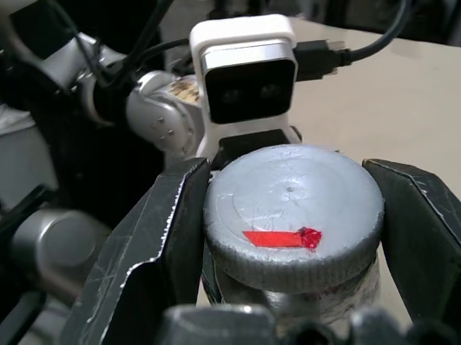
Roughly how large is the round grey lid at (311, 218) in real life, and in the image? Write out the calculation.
Physical span ≈ 4.2 cm
Edge pixels: (205, 218), (381, 218)
Span in the image = 381 - 205 = 176 px
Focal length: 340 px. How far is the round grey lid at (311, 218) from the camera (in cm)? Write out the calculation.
Distance = focal length · physical span / span in the image = 340 · 4.2 / 176 = 8.1 cm
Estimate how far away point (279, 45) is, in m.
0.145
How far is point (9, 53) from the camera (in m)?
0.268
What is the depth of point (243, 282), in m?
0.075
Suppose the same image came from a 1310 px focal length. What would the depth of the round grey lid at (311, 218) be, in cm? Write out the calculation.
Distance = focal length · physical span / span in the image = 1310 · 4.2 / 176 = 31.3 cm
